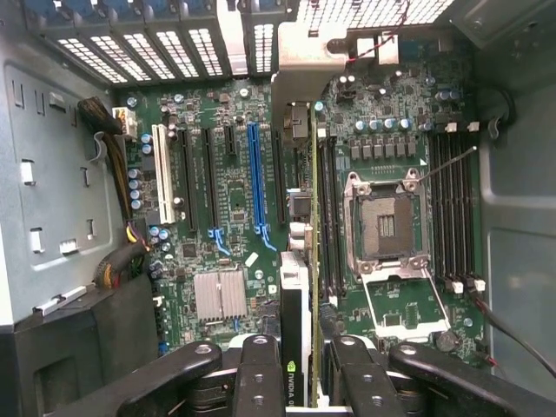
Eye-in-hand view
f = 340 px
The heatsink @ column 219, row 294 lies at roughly 31 centimetres from the camera.
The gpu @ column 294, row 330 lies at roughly 13 centimetres from the camera.
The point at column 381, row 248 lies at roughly 32 centimetres from the camera.
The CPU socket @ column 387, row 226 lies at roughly 32 centimetres from the camera.
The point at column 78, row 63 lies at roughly 24 centimetres from the camera.
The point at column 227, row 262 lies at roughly 31 centimetres from the camera.
